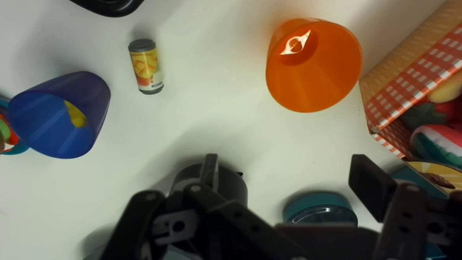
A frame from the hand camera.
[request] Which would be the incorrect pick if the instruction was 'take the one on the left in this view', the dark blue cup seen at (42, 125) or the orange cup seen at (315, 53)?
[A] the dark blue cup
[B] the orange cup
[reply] B
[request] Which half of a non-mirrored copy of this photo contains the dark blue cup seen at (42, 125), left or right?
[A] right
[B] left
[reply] B
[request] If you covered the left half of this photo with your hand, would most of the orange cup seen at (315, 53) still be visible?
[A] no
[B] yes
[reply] B
